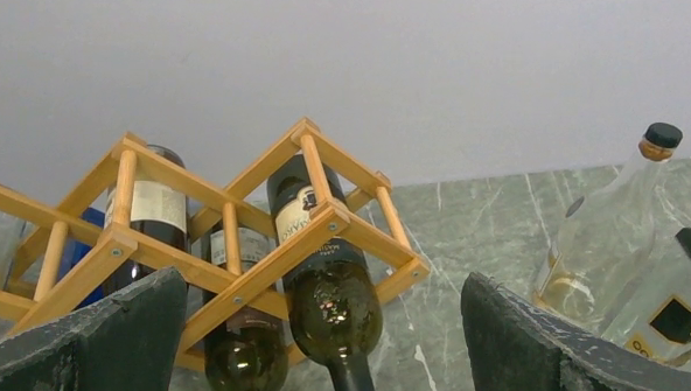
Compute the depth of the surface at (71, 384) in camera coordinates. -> 0.085 metres
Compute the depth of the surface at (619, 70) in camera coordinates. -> 0.729 metres
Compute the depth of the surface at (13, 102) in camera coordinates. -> 0.579 metres
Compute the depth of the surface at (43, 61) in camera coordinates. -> 0.557 metres
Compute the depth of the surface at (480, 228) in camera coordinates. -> 0.711 metres
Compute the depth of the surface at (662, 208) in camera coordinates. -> 0.767 metres
